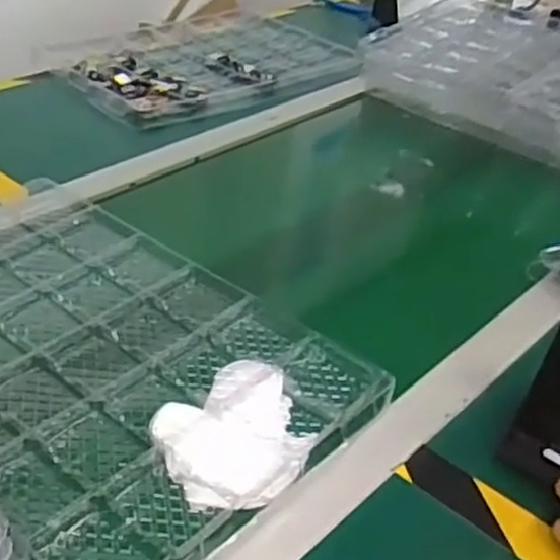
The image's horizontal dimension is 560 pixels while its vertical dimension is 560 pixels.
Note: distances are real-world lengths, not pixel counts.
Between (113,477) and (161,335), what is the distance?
0.16 m

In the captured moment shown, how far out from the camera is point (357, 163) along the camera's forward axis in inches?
48.65

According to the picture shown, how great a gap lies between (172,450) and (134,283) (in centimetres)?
20.5

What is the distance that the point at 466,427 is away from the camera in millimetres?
586

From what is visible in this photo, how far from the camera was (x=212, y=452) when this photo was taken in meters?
0.51

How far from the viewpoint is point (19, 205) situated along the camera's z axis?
2.485 ft

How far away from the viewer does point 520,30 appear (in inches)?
47.77

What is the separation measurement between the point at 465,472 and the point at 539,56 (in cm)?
77.2

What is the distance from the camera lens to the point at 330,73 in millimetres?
1195

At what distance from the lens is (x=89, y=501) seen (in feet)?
1.54

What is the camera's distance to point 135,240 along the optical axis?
2.370 feet

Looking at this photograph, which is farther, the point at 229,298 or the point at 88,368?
the point at 229,298

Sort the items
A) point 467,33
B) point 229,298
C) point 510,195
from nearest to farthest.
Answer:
point 229,298
point 510,195
point 467,33

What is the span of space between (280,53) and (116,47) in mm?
266

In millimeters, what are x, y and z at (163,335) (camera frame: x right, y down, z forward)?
(-97, 46, 619)

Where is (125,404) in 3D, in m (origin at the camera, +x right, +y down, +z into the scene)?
(-0.116, 0.093, 0.548)

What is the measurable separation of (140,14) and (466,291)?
1.69 m

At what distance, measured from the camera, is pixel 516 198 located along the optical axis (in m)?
1.06

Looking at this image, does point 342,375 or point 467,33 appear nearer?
point 342,375

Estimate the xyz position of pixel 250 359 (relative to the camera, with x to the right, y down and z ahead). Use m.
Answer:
(-0.025, 0.065, 0.608)

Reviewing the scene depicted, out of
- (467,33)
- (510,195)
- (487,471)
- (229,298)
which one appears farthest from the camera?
(467,33)

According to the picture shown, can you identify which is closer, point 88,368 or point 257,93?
point 88,368

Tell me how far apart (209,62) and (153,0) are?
1416mm
